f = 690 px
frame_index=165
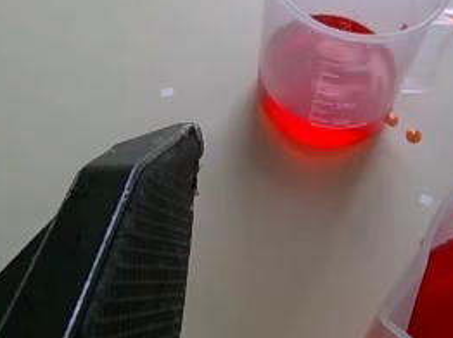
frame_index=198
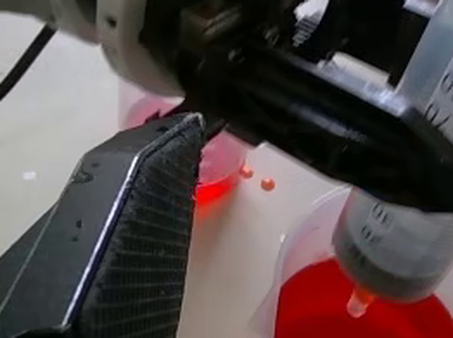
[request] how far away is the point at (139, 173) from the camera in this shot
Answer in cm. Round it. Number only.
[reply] 8
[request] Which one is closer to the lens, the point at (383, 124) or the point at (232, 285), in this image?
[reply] point at (383, 124)
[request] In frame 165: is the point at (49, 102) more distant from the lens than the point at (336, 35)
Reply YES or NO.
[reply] YES
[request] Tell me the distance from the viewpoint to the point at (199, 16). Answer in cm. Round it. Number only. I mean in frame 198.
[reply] 17
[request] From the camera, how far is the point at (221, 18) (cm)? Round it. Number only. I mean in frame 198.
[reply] 17
